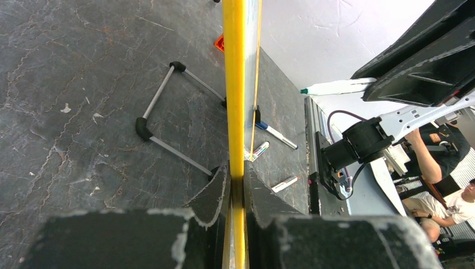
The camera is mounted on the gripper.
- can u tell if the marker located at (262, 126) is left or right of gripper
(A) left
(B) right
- B
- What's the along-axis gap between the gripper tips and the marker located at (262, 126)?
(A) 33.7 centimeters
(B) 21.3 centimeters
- B
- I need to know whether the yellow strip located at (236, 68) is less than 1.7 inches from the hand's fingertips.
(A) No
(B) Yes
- A
